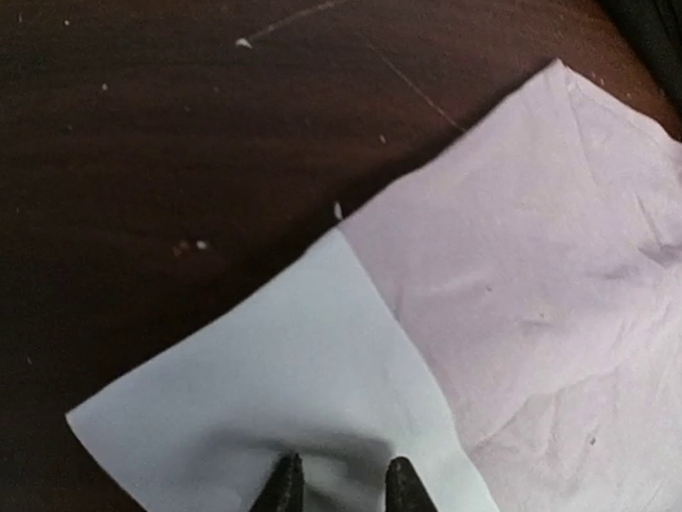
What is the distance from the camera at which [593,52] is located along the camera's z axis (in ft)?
0.460

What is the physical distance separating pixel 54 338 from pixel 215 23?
0.094 metres

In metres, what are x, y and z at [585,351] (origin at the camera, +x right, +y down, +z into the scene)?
(0.075, 0.029, 0.117)

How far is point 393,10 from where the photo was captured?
12.1cm

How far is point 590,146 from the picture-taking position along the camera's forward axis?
0.130 m

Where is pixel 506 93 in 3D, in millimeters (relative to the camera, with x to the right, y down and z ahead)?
(53, -52, 125)

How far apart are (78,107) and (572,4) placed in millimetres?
185

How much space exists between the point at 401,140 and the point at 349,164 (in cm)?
1.7

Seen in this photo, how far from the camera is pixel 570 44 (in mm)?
137

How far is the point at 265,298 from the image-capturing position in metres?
0.098

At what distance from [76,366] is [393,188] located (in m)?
0.091

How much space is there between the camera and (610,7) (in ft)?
0.469

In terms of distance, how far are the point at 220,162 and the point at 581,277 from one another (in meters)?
0.110

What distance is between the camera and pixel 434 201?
112 millimetres

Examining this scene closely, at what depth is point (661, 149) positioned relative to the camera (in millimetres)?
141

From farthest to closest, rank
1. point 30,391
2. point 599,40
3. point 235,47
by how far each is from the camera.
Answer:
1. point 599,40
2. point 235,47
3. point 30,391

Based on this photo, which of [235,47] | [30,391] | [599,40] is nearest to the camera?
[30,391]

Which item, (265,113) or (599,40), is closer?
(265,113)

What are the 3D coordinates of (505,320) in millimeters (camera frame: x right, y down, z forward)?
(44, 17, 110)

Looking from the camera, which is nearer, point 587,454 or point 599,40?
point 587,454

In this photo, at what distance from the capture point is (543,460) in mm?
109

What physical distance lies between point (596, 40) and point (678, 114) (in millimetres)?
55

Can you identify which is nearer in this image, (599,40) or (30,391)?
(30,391)
